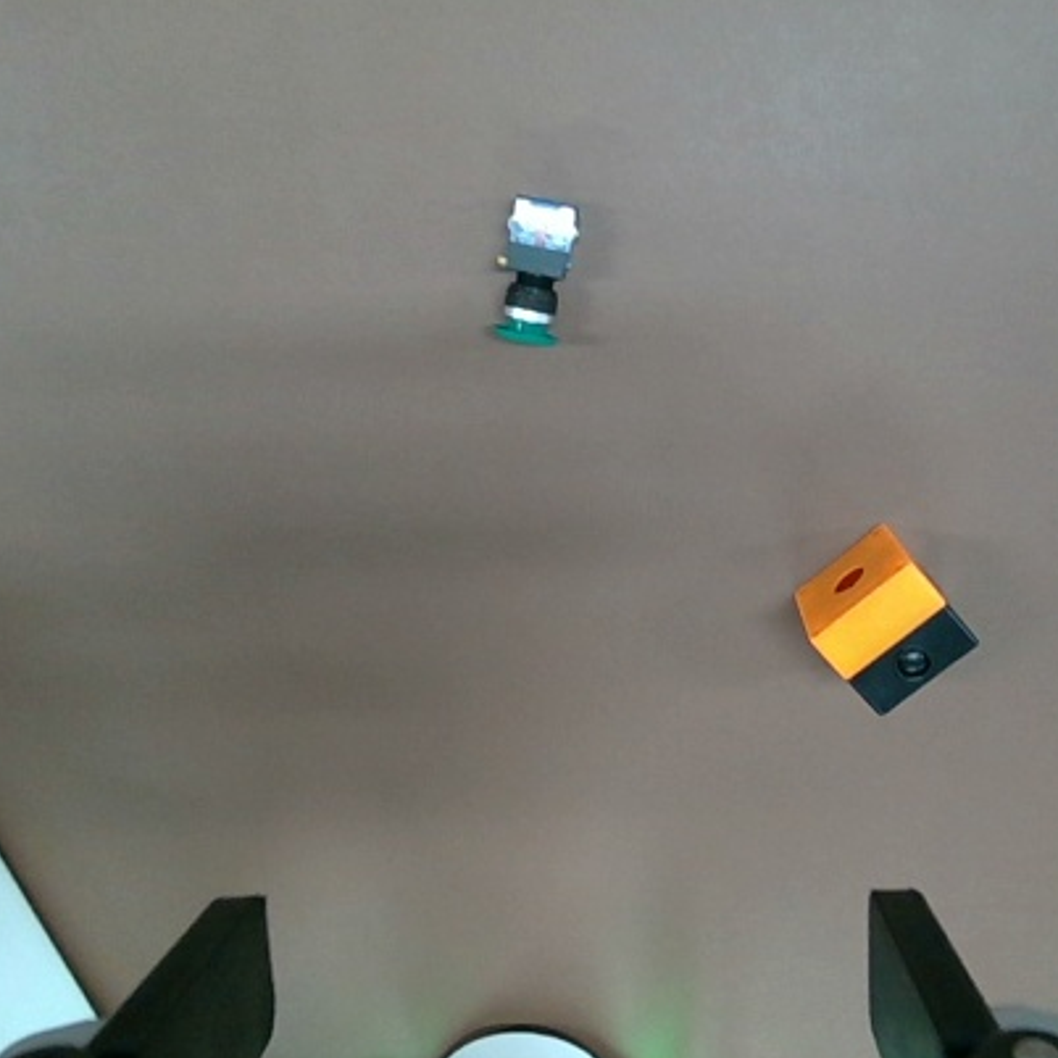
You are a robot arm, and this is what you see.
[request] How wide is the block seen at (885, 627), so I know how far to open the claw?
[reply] 2.8 in
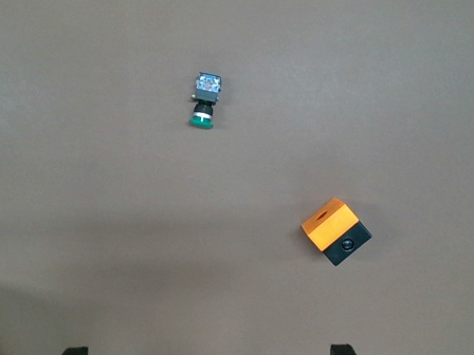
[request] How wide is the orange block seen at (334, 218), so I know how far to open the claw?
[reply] 2.8 in
